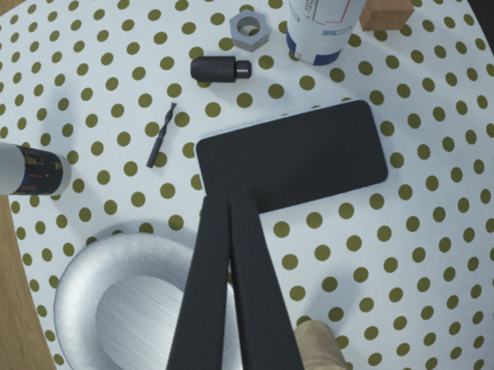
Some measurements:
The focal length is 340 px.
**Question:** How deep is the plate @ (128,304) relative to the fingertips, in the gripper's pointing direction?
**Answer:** 6.5 cm

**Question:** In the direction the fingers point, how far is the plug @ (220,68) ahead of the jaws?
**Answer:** 17.2 cm

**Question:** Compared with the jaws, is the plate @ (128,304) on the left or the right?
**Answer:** left

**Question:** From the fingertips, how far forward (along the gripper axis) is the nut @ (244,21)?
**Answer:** 21.4 cm

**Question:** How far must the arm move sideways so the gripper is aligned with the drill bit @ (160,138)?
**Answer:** left 5.1 cm

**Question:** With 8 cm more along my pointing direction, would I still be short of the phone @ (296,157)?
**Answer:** yes

